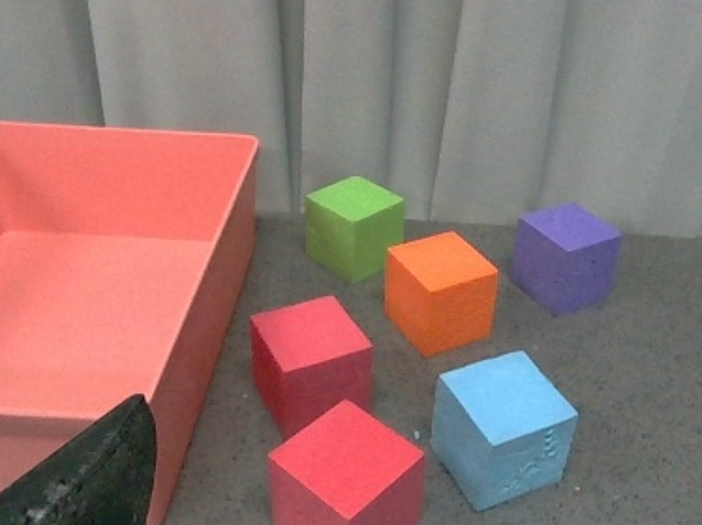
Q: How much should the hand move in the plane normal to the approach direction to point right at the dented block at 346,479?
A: Left: 33 mm, down: 203 mm.
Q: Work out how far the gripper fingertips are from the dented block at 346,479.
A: 286 mm.
